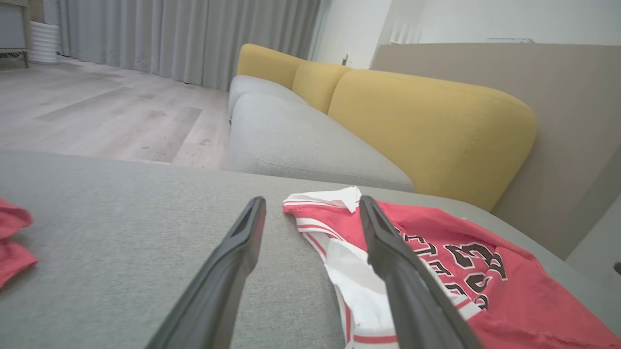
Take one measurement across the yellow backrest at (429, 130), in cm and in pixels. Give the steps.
Physical span ≈ 39.2 cm
Endpoints: (415, 187), (442, 80)
Span in pixels = √((442 - 415)² + (187 - 80)²) = 110 px
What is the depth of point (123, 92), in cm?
191.8
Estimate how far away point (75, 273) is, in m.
0.163
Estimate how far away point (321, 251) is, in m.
0.248
